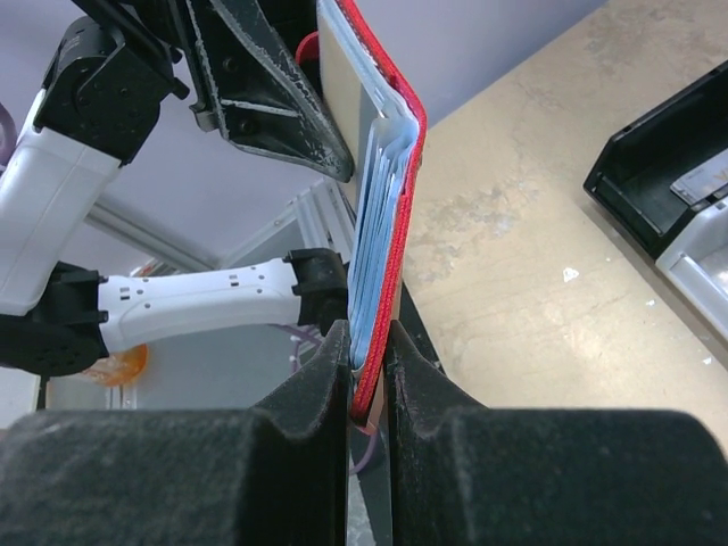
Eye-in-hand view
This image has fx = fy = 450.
Q: What's the distance from my viewpoint to the spot at <537, 171>? (Unit: centimetres) Number only.
A: 57.7
Q: what is distance of the spot at <458, 354> to the camera
(Unit: centimetres) Number only.
A: 53.2
Q: How much extra distance from the camera does the spot at <99, 262> have compared with the spot at <346, 288>? (Unit: centimetres) Number only.
A: 23.6
Q: Find the distance between the spot at <353, 487> and the camera. (Unit: centimetres) Number only.
A: 52.5
Q: What's the length of the vector from the spot at <187, 147> to the spot at <537, 171>? (Unit: centimetres) Number only.
A: 49.9
